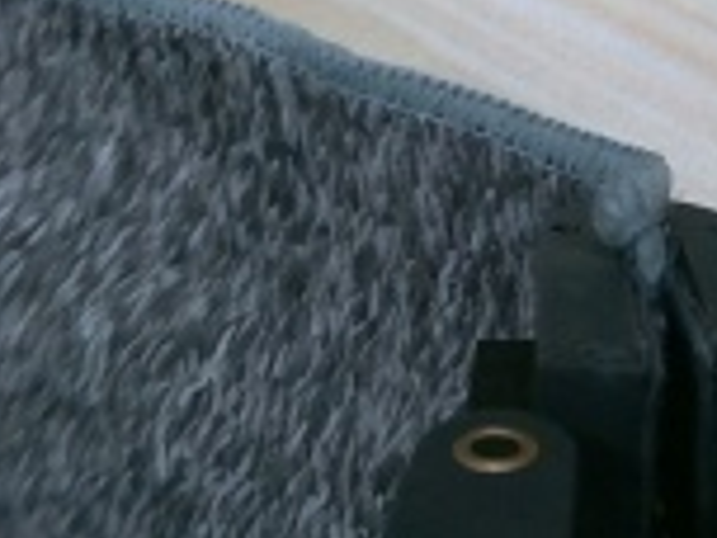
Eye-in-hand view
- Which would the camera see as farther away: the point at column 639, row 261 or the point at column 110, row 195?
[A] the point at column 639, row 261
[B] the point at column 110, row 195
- B
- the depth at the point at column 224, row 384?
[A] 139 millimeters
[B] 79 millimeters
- A
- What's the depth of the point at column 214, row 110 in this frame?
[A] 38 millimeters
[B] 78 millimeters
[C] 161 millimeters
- C
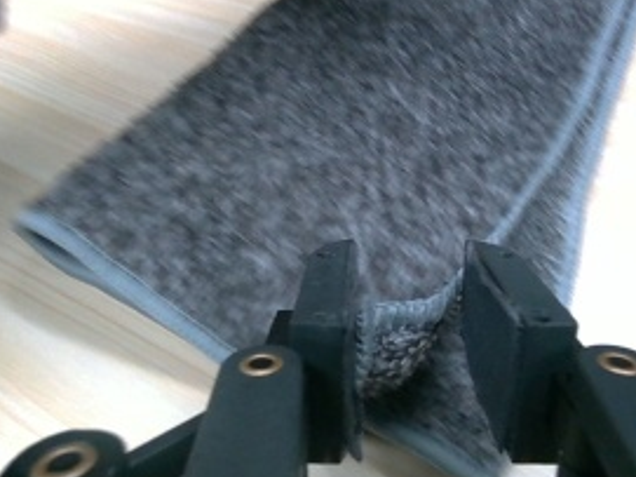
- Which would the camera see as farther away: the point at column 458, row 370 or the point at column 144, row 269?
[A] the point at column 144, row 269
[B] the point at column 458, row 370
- A
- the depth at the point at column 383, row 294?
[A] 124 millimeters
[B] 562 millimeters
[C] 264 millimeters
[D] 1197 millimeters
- A
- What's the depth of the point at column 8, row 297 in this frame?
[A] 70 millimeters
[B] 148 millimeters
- B
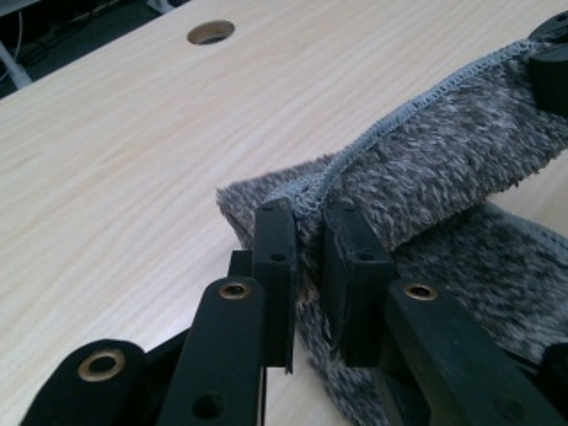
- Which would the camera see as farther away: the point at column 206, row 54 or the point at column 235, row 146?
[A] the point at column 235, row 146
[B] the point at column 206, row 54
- B
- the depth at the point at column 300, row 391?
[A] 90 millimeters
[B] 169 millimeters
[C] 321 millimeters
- B
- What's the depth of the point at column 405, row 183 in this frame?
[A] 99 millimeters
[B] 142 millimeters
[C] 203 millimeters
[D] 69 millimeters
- A
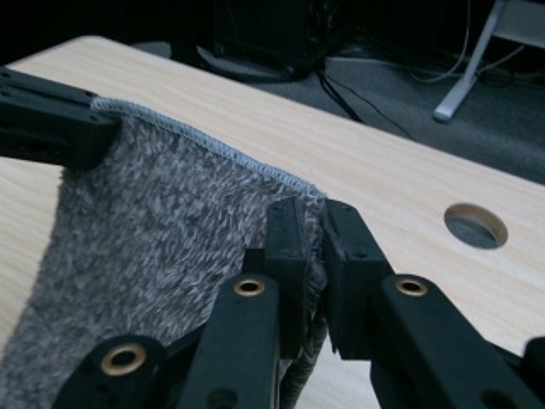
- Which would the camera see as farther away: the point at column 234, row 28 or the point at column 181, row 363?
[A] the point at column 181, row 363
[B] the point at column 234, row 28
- B
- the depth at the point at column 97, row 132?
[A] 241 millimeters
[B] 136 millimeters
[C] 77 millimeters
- B
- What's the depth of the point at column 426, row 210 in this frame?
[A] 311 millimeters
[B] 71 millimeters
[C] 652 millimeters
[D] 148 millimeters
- A
